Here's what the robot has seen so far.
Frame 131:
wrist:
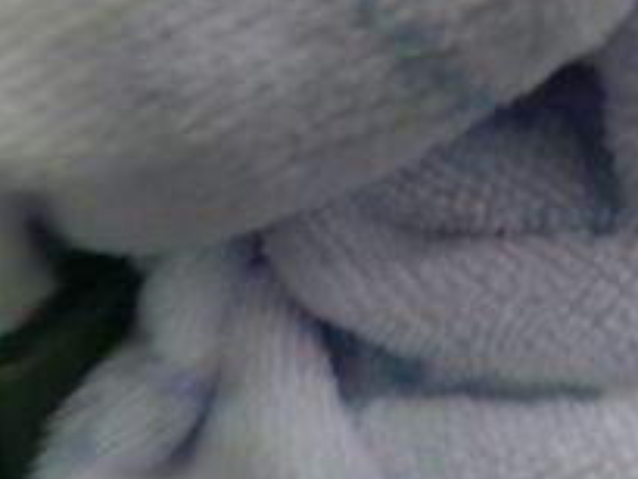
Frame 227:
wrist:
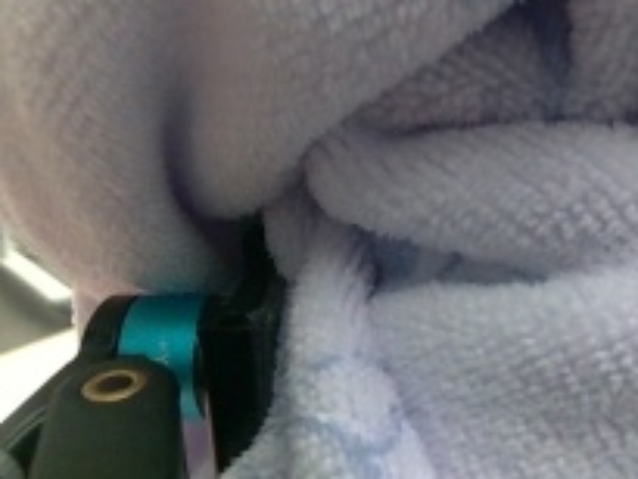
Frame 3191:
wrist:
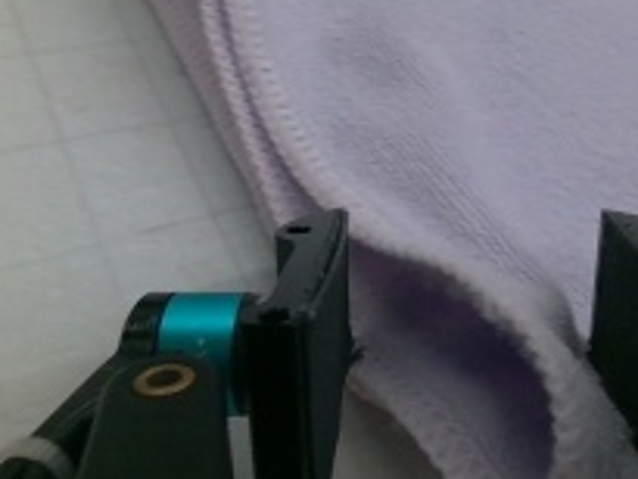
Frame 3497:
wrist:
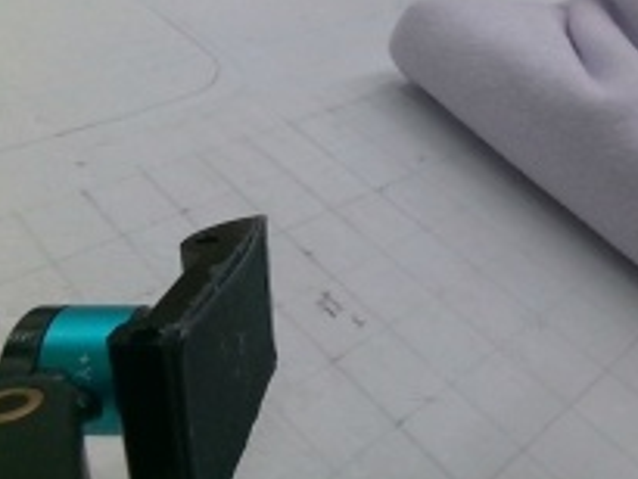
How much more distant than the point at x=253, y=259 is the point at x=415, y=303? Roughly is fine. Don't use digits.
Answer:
four inches
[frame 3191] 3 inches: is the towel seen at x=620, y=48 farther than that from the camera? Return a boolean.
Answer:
true
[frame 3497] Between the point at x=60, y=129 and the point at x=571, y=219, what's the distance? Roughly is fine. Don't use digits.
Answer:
seven inches
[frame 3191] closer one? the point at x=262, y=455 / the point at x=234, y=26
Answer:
the point at x=262, y=455
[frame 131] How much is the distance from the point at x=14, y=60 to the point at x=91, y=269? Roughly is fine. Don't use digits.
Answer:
one inch
